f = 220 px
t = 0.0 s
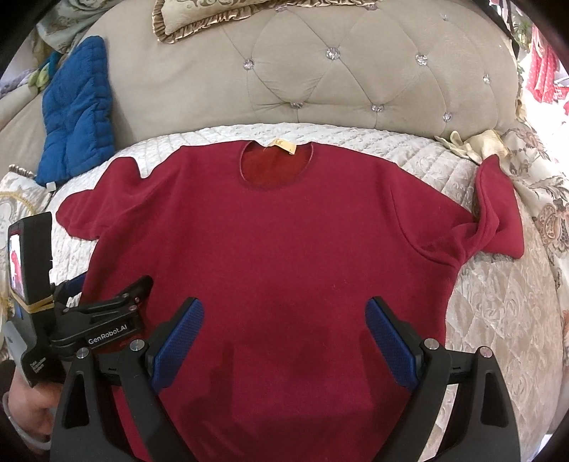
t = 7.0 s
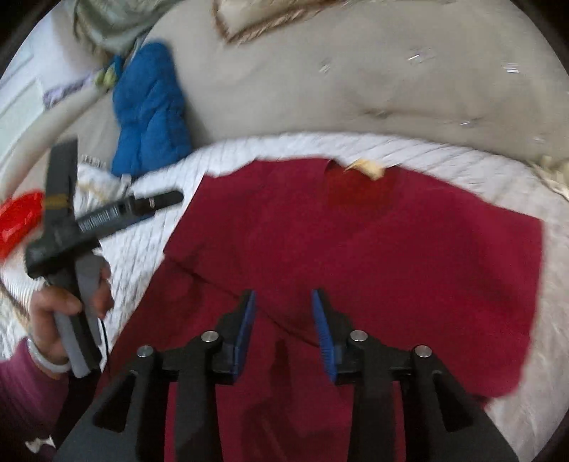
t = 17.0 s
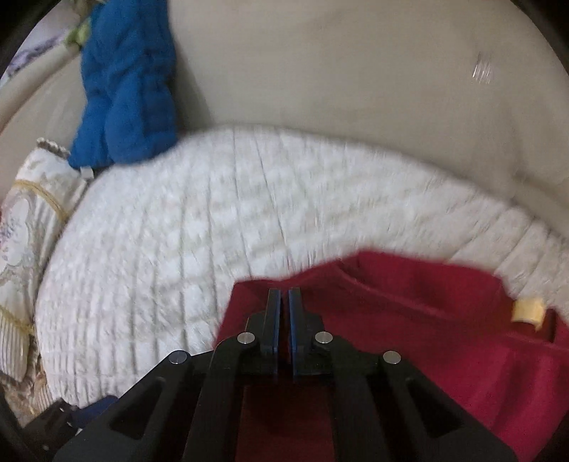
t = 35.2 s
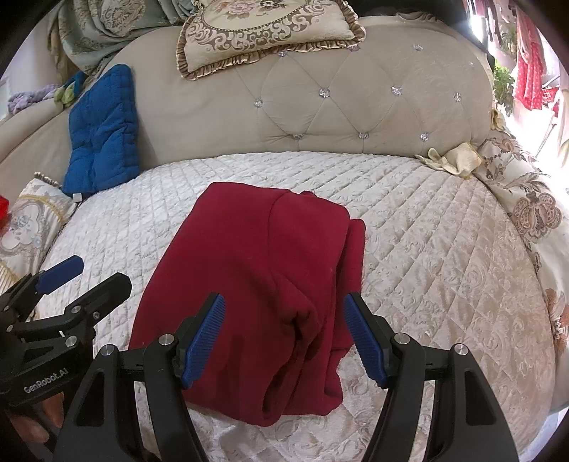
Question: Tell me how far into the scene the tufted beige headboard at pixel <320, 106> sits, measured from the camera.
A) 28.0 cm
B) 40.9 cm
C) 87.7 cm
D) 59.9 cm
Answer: B

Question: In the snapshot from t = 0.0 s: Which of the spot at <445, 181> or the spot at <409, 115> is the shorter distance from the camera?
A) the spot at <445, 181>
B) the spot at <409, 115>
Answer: A

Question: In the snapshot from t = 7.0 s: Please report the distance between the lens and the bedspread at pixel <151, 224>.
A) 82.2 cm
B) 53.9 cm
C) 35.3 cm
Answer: C

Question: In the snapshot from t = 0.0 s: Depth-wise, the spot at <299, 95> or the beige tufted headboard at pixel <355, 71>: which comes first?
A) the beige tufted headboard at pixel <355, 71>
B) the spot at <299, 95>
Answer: A

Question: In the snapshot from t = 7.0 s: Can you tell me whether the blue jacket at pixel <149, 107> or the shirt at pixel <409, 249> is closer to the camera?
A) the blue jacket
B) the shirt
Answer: B

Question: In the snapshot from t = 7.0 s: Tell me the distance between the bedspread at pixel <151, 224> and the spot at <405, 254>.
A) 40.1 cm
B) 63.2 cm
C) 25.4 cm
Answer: A

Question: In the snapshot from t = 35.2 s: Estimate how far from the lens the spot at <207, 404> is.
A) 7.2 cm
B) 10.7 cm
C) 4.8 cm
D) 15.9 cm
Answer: B

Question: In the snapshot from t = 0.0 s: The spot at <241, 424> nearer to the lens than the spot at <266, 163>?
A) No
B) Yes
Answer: B

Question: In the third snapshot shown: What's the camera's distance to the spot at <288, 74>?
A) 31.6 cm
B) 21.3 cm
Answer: B

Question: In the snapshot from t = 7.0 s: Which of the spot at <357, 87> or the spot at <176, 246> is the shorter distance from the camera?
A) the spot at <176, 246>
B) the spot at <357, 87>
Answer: A

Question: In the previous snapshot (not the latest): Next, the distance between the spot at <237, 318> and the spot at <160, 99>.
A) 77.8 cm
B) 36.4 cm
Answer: B

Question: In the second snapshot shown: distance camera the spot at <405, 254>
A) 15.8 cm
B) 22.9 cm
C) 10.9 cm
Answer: A

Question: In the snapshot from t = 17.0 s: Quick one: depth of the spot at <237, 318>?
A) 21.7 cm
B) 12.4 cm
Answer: B

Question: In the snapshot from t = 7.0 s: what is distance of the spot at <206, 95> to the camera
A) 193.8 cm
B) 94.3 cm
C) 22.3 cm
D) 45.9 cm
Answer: D

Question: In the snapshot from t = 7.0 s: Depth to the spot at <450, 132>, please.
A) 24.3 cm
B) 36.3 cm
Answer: A

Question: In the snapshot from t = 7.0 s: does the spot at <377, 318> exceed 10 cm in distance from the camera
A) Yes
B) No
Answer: A

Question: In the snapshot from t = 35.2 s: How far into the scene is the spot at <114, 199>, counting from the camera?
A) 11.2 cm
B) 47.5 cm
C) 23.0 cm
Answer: B

